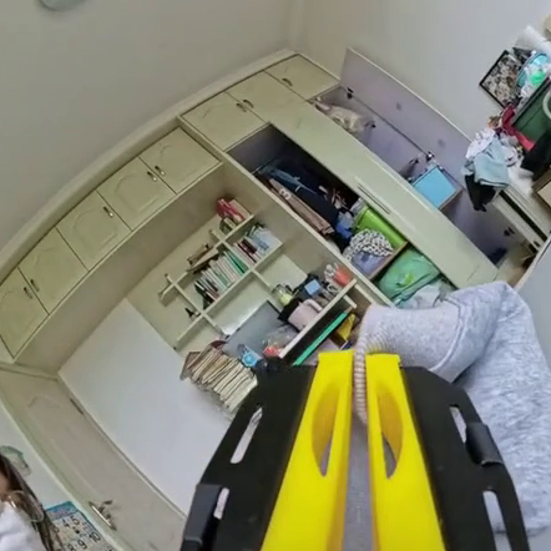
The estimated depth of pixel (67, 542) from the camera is 1.498 metres.
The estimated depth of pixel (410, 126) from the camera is 3.092 metres.
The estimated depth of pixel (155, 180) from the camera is 3.125 metres.
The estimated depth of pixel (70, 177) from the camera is 2.967 metres.
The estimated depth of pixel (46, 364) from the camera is 3.047 metres.
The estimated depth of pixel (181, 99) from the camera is 3.236 metres.
